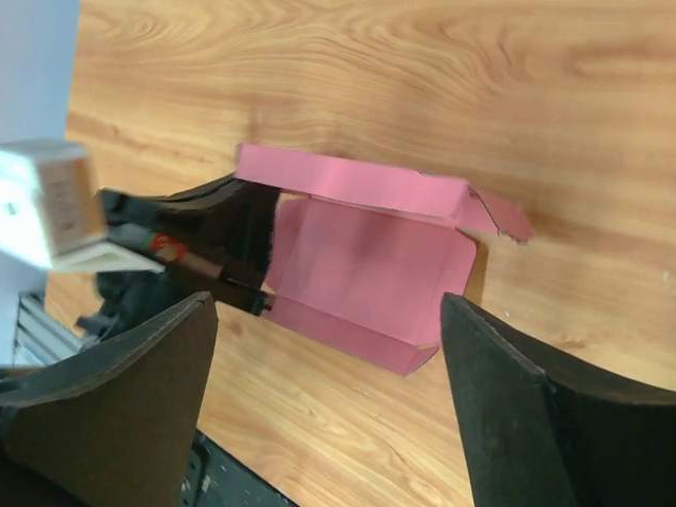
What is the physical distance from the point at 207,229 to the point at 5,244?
9.7 centimetres

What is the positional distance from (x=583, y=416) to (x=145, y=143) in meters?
0.484

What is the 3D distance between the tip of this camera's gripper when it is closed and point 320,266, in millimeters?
184

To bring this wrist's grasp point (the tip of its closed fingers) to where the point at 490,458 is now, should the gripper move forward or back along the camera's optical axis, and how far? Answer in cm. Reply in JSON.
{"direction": "back", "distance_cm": 4.7}

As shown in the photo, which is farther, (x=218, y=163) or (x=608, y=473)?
(x=218, y=163)

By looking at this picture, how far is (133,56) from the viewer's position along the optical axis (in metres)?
0.472

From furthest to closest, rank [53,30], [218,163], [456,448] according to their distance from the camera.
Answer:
[53,30] > [218,163] > [456,448]

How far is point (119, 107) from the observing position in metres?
0.487

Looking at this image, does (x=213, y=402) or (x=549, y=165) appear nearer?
(x=549, y=165)

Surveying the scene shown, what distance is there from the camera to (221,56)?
0.401 metres

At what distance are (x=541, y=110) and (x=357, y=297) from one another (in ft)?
0.532

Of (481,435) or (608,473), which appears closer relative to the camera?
(608,473)

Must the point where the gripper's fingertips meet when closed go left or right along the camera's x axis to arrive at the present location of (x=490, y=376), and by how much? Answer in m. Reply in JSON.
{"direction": "right", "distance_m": 0.043}

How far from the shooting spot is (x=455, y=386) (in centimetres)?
13.0

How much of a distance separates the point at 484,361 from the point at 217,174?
0.350 m

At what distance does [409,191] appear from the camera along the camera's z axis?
8.68 inches

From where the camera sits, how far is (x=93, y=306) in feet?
1.731

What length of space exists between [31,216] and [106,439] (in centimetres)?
12.7

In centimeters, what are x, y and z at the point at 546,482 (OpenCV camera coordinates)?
(3.5, 3.8, 7.6)

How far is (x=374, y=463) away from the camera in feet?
1.084

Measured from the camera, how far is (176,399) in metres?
0.110

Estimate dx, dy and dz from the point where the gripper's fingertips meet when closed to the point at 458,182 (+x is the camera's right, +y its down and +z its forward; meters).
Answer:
(0.065, -0.050, 0.060)

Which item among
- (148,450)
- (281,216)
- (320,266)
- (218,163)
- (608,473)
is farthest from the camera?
(218,163)

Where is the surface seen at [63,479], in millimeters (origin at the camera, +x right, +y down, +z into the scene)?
(-40, 33, 65)

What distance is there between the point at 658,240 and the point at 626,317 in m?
0.043

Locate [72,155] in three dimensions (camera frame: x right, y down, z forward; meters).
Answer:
(-0.104, -0.038, 0.173)

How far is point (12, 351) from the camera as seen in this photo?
64.3cm
